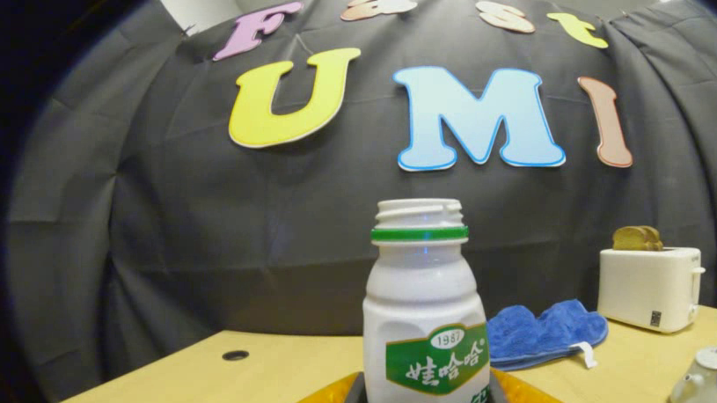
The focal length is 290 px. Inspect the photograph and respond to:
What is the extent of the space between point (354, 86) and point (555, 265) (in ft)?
2.20

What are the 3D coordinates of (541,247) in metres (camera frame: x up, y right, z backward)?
(-0.100, 0.385, -0.497)

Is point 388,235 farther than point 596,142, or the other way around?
point 596,142

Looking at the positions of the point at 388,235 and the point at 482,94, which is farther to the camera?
the point at 482,94

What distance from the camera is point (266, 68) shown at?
0.72 metres

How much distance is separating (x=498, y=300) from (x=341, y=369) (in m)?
0.35

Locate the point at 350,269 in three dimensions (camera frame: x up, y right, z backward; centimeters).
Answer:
(-15.6, -1.9, -55.8)

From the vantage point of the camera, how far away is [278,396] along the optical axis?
29.7 cm

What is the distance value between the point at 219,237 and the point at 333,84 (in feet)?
1.61

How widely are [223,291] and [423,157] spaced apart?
0.58 metres

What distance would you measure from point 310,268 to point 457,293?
51.6 cm

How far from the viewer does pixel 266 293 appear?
58.5 centimetres

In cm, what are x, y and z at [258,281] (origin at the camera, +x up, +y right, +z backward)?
(-19.1, -23.5, -58.9)

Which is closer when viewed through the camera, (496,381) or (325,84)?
(496,381)

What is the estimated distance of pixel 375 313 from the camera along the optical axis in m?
0.09

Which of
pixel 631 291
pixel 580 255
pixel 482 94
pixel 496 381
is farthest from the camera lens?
pixel 482 94

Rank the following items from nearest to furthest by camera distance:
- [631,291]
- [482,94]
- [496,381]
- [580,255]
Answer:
[496,381], [631,291], [580,255], [482,94]

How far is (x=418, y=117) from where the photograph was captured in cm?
59.2

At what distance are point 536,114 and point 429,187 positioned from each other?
0.35 metres

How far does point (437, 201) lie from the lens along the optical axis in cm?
10.1

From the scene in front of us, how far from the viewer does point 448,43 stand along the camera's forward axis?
25.36 inches

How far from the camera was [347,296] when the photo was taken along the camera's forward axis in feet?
1.82

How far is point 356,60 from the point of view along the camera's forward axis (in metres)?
0.67
